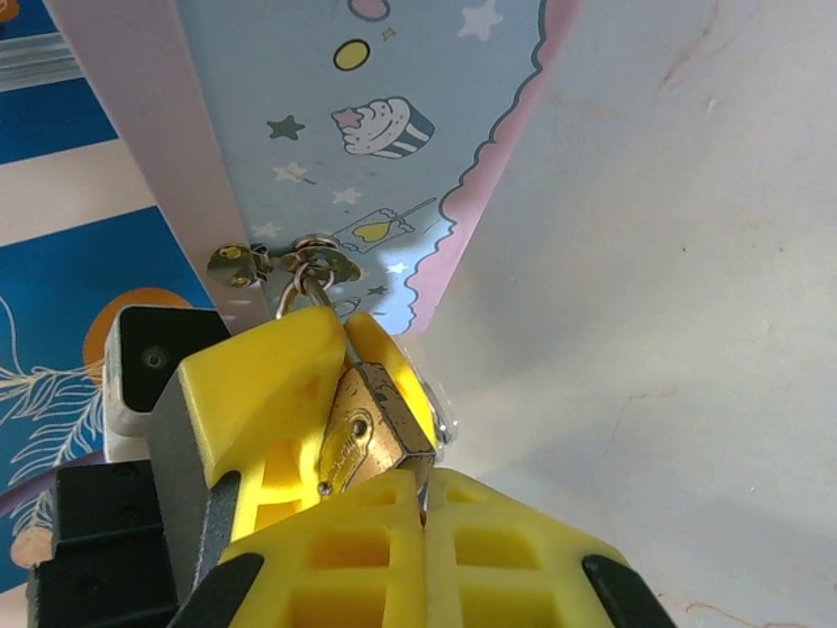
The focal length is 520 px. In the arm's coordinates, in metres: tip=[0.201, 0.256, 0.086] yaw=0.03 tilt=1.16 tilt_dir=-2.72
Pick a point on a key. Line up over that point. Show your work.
Key: pixel (424, 496)
Where the gripper would land: (730, 355)
Gap right in the image ≈ 0.005 m (measured in the arm's xy plane; from this camera angle, the point appears left of the landing spot)
Gap up in the image ≈ 0.012 m (measured in the arm's xy plane; from this camera angle, the point appears below the landing spot)
Image right, in the arm's axes = (cos(yaw), sin(yaw)) = (cos(0.03), sin(0.03)) = (1.000, 0.030)
Image up, in the arm's axes = (-sin(yaw), cos(yaw)) = (-0.030, 1.000)
Move = gap right × image right + gap up × image up = 0.005 × (1.000, 0.030) + 0.012 × (-0.030, 1.000) = (0.005, 0.012) m
New position = tip + move = (0.201, 0.256) + (0.005, 0.012) = (0.206, 0.268) m
Distance to move = √(0.005² + 0.012²) = 0.013 m
Lined up before the move (within 0.02 m)? 0.013 < 0.02, so yes
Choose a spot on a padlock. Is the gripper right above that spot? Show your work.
Padlock: pixel (360, 438)
Where the gripper would land: (730, 355)
Gap right in the image ≈ -0.016 m
Gap up in the image ≈ -0.001 m
Image right, in the arm's axes = (cos(yaw), sin(yaw)) = (cos(0.03), sin(0.03)) = (1.000, 0.030)
Image up, in the arm's axes = (-sin(yaw), cos(yaw)) = (-0.030, 1.000)
Move = gap right × image right + gap up × image up = -0.016 × (1.000, 0.030) + (-0.001) × (-0.030, 1.000) = (-0.016, -0.001) m
New position = tip + move = (0.201, 0.256) + (-0.016, -0.001) = (0.185, 0.255) m
Distance to move = √((-0.016)² + (-0.001)²) = 0.016 m
Lined up (within 0.02 m)? 0.016 < 0.02, so yes
